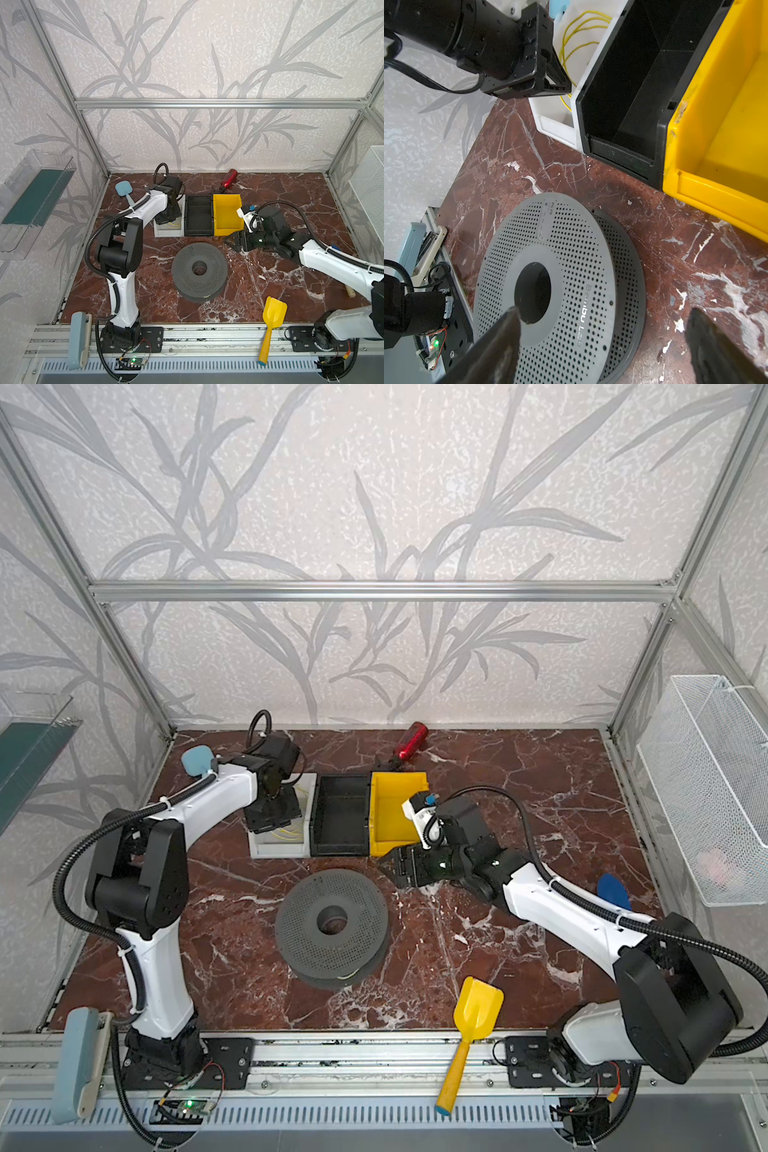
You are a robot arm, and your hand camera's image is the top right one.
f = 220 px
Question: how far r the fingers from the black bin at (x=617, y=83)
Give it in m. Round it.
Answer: roughly 0.24 metres

